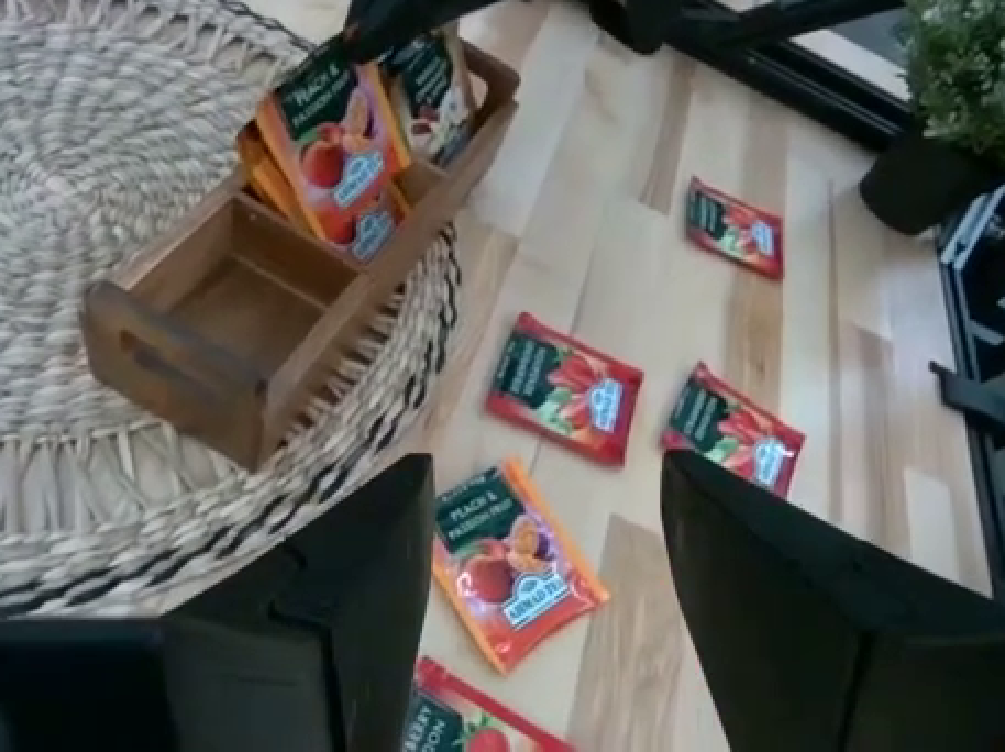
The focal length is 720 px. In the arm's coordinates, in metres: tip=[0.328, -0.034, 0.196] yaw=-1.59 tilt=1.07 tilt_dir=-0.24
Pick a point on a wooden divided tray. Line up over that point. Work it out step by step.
Wooden divided tray: at (223, 322)
Where the gripper would land: (321, 736)
Error right in the picture ≈ -0.069 m
Error up in the picture ≈ 0.156 m
Picture right, in the arm's axes = (cos(yaw), sin(yaw)) = (cos(-1.59), sin(-1.59)) = (-0.019, -1.000)
Picture up, in the arm's axes = (-sin(yaw), cos(yaw)) = (1.000, -0.019)
Move = error right × picture right + error up × picture up = -0.069 × (-0.019, -1.000) + 0.156 × (1.000, -0.019) = (0.157, 0.066) m
New position = tip + move = (0.328, -0.034) + (0.157, 0.066) = (0.485, 0.032) m
Length of the move = √(0.157² + 0.066²) = 0.170 m
Lined up before moving (within 0.02 m)? 0.170 ≥ 0.02, so no
